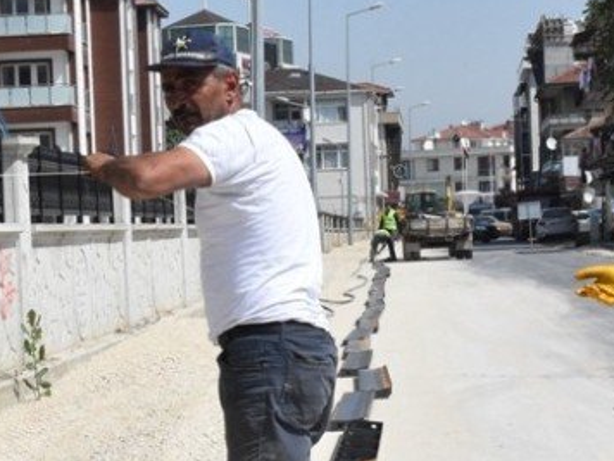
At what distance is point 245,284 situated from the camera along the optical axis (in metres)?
4.97

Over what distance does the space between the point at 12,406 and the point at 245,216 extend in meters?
8.96

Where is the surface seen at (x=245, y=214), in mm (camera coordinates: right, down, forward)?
(-179, -45, 4967)

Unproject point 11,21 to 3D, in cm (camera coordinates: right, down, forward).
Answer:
(-1206, -850, 6917)

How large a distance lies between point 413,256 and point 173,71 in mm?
50800

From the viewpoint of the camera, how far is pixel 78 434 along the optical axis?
12.0 metres

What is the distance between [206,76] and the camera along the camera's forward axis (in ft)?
16.6

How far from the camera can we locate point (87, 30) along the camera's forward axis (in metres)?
74.3

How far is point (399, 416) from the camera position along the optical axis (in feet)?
42.4

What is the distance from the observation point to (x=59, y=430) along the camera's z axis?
12.1 m

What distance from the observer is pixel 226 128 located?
4892 mm

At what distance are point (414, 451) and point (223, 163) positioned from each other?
647 cm

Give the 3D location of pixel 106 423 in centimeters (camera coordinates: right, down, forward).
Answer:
(-149, 143, 1255)

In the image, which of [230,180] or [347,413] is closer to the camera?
[230,180]

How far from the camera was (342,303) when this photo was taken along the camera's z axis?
29.6 metres

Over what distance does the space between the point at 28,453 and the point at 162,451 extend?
94 centimetres

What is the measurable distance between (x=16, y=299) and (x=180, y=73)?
10.4 meters

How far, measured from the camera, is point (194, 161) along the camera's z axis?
4.69 metres

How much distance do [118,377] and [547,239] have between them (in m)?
61.1
